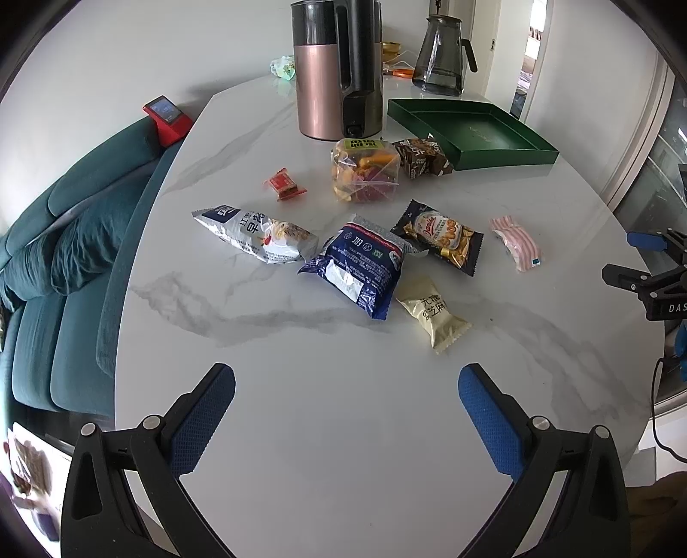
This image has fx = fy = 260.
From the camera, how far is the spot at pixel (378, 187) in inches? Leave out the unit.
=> 10.6
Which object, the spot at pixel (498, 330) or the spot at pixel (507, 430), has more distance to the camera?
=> spot at pixel (498, 330)
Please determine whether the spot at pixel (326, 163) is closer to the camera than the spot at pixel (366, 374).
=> No.
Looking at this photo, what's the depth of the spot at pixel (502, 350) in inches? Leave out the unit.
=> 8.2
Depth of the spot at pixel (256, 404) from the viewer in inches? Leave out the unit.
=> 7.5
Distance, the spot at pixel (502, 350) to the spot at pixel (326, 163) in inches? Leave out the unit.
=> 12.7
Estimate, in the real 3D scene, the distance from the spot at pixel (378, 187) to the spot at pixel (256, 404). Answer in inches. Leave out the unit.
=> 9.6
